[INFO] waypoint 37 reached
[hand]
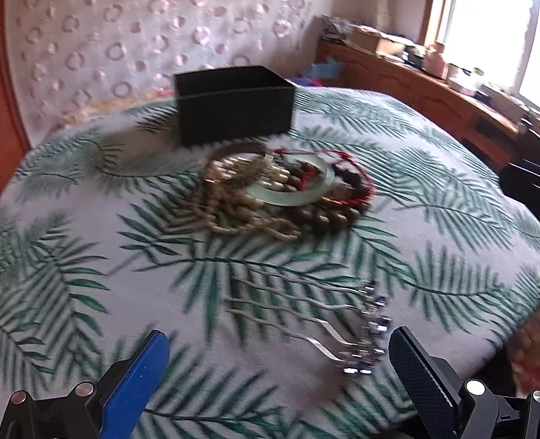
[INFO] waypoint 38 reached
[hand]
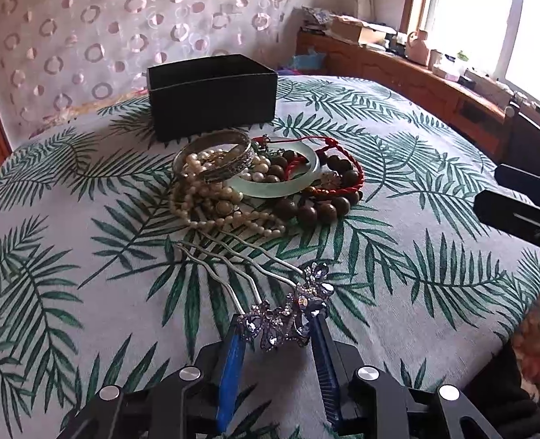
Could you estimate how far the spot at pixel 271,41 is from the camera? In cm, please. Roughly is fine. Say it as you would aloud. one hundred ninety centimetres
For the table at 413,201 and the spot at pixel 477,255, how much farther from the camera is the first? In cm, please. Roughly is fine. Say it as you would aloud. four centimetres
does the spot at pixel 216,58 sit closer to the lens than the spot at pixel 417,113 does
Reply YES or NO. YES
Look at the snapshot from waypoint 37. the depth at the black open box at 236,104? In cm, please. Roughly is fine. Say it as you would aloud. twenty-six centimetres
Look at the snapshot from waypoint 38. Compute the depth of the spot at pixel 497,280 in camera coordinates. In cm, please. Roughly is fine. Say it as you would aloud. fifteen centimetres
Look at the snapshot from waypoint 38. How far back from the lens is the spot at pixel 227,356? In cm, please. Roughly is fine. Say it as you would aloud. eight centimetres
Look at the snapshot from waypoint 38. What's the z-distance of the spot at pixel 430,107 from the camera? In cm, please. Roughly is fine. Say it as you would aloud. one hundred seventeen centimetres
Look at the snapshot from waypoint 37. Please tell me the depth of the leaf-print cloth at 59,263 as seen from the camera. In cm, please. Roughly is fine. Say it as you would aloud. sixteen centimetres
